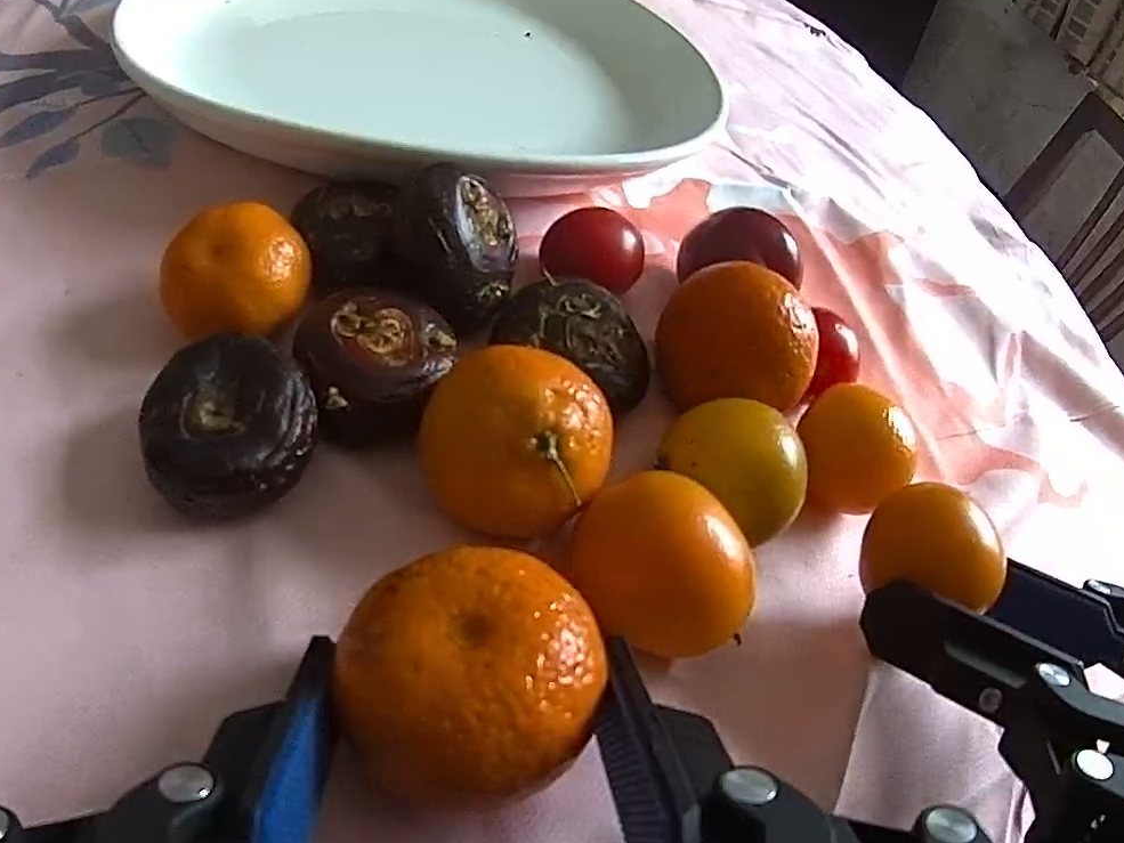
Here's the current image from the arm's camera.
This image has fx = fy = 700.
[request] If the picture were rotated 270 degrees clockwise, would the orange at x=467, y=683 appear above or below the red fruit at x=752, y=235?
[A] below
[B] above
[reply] A
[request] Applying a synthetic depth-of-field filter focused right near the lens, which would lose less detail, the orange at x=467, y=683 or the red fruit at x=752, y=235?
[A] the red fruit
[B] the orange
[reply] B
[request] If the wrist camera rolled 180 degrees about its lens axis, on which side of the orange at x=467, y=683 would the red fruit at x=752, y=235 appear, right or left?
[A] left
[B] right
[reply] A
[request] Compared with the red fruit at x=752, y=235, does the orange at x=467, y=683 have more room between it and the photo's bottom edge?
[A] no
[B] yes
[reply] A
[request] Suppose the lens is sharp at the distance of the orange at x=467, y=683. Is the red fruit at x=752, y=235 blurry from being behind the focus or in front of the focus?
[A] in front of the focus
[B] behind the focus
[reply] B
